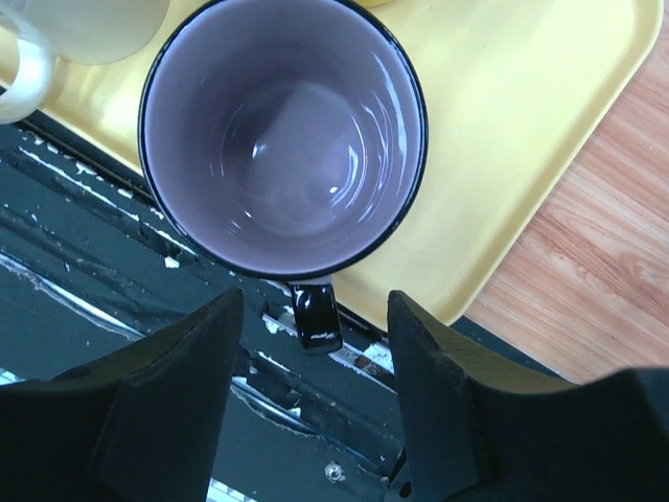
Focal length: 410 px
### Distance of the point at (179, 92) from the lens?
(A) 24.2 cm
(B) 6.8 cm
(C) 12.9 cm
(C)

### Distance of the point at (578, 484) from the lens?
(A) 4.2 cm
(B) 2.2 cm
(C) 1.2 cm
(D) 0.6 cm
(A)

### Distance of the point at (46, 96) from the lens?
(A) 42.1 cm
(B) 19.5 cm
(C) 90.7 cm
(B)

### Distance of the point at (351, 47) from the lens?
(A) 57.0 cm
(B) 27.7 cm
(C) 13.5 cm
(D) 6.6 cm
(C)

### Distance of the point at (578, 334) from the lens?
(A) 23.1 cm
(B) 15.2 cm
(A)

### Distance of the point at (563, 248) from the lens?
(A) 31.6 cm
(B) 22.4 cm
(B)

### From this vantage point, how far off is the point at (415, 210)?
(A) 46.6 cm
(B) 9.9 cm
(C) 21.5 cm
(D) 4.6 cm
(C)

### How far from the point at (46, 96) is the point at (578, 484)?
(A) 39.0 cm
(B) 62.1 cm
(C) 15.4 cm
(D) 24.5 cm
(D)

